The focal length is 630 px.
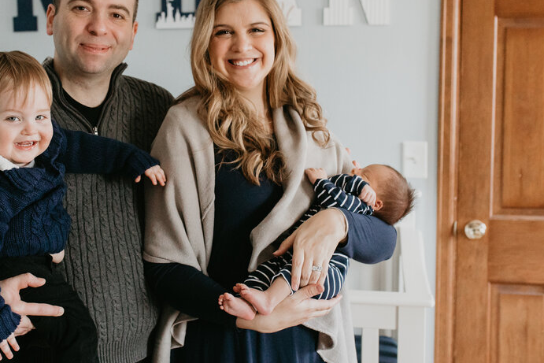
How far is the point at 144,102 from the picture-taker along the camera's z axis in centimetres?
155

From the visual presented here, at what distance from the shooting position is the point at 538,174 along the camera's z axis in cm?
252

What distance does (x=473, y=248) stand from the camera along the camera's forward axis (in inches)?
101

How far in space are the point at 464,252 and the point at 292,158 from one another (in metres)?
1.37

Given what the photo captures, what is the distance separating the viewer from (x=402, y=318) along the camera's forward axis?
1754 millimetres

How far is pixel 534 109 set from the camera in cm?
249

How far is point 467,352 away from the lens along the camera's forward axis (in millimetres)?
2594

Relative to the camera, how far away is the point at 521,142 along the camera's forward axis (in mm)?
2510

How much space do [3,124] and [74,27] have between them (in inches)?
12.7

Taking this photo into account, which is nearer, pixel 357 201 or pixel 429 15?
pixel 357 201

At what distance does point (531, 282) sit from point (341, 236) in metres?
1.46

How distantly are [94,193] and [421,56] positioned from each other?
1563mm

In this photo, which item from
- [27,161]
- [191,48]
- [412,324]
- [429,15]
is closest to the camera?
[27,161]

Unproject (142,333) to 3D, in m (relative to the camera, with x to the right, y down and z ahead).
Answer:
(-0.29, 0.34, 1.39)

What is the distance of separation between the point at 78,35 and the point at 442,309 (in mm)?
1838

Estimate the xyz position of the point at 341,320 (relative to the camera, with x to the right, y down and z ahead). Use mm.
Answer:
(162, 325, 1498)

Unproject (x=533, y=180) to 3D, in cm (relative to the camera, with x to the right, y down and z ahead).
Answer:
(102, 0, 253)

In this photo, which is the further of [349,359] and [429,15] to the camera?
[429,15]

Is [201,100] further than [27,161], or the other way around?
[201,100]

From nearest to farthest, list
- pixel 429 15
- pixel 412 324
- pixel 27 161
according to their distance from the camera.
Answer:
pixel 27 161
pixel 412 324
pixel 429 15

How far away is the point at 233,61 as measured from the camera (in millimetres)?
1434

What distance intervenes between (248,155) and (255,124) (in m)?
0.10

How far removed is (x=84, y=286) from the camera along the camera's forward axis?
1.32 metres
